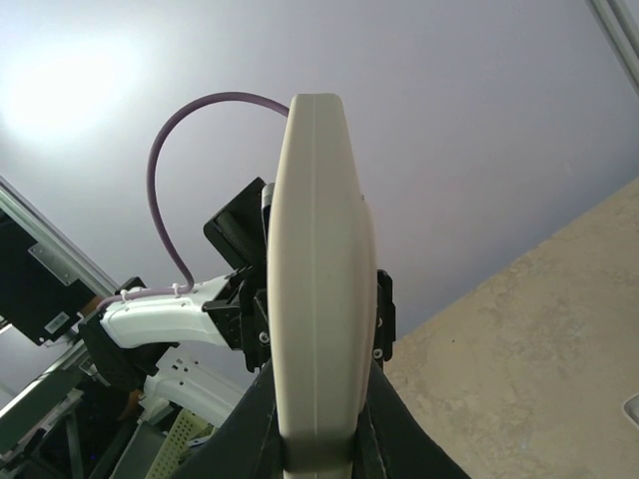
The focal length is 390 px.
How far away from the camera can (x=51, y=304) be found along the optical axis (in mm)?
832

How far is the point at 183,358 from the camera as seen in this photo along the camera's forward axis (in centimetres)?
51.7

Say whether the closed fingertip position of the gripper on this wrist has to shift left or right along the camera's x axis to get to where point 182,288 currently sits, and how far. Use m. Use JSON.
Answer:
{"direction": "left", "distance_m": 0.150}

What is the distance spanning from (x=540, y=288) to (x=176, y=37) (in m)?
0.732

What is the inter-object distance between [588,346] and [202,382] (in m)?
0.497

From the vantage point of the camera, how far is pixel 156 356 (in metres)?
0.500

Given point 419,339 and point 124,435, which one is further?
point 124,435

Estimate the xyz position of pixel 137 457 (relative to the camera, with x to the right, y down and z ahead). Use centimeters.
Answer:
(-45.4, 54.8, 96.3)

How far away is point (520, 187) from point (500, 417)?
42.3 cm

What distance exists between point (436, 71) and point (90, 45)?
59.5 centimetres

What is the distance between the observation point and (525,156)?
707 mm

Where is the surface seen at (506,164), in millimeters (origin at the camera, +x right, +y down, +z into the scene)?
(343, -134, 713)

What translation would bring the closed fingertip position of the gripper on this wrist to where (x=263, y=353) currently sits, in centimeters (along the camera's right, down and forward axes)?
(-3.8, 4.4, 16.3)

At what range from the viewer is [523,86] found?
2.188 feet

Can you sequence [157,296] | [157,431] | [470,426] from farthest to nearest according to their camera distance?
[157,431], [470,426], [157,296]

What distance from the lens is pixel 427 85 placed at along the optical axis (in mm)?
671

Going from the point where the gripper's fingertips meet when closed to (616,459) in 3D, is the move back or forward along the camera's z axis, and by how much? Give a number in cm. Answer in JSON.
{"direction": "forward", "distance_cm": 28.2}

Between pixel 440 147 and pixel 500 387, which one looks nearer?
pixel 500 387

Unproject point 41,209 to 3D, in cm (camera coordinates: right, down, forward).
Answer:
(-55.7, -5.7, 77.4)

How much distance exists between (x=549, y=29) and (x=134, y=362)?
2.634 ft

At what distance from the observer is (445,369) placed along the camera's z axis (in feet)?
2.059

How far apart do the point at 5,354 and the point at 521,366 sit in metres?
4.080

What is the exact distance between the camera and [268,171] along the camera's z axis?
2.397ft

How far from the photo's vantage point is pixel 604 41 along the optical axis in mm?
640

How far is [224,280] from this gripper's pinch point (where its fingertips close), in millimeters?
328

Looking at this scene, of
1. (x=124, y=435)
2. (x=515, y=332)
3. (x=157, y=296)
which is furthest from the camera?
(x=124, y=435)

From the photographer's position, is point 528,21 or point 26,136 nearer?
point 528,21
